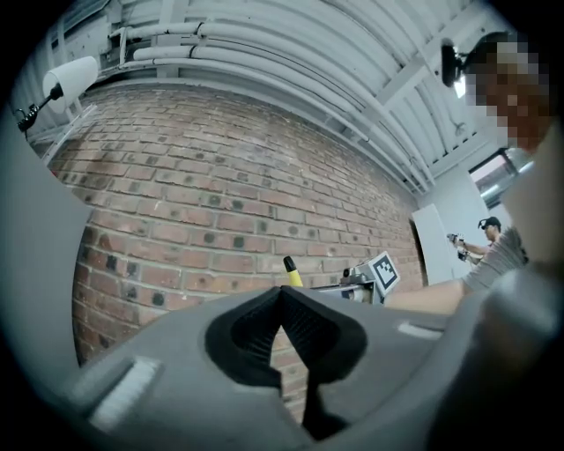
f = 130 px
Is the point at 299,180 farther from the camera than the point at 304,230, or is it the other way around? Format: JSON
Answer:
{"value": "point at 299,180"}
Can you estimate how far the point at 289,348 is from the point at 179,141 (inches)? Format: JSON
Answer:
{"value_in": 32.6}
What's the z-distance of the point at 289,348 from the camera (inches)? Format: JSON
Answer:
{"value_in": 12.4}
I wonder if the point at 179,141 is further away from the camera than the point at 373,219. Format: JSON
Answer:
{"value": false}
